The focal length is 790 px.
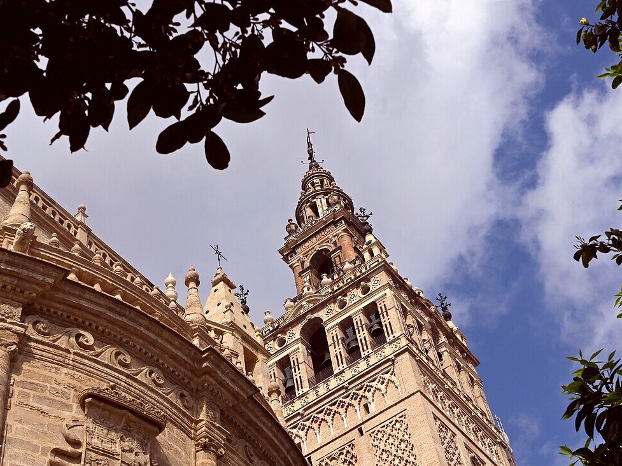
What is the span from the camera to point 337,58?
3802mm

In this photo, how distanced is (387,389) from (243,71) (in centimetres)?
3164

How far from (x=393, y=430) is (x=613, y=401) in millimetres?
26926

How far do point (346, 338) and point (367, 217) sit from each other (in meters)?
13.3

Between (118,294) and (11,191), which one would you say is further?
(11,191)

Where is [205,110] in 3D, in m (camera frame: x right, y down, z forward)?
(-0.54, -0.63, 4.08)

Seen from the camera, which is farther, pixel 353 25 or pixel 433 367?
pixel 433 367

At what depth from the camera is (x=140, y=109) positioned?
3987 millimetres

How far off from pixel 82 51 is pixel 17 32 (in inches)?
12.6

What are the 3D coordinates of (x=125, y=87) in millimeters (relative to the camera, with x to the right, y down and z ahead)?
(-966, -758, 4108)

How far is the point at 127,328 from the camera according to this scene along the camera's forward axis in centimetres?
1269

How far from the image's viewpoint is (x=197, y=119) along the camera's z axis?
4082 mm

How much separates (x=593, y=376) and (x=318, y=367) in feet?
109

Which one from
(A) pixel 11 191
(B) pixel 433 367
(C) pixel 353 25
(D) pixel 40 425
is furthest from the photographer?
(B) pixel 433 367

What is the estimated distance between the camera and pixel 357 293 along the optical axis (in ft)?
131

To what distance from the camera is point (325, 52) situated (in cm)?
386

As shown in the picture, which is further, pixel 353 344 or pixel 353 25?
pixel 353 344

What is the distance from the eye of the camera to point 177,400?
42.4 ft

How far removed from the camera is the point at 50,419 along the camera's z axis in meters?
10.8

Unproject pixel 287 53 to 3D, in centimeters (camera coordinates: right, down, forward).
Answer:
(-12, -90, 395)

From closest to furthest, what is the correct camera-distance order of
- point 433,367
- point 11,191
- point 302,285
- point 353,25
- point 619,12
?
point 353,25 < point 619,12 < point 11,191 < point 433,367 < point 302,285

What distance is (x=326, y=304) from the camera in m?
40.4

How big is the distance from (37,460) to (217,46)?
25.8ft
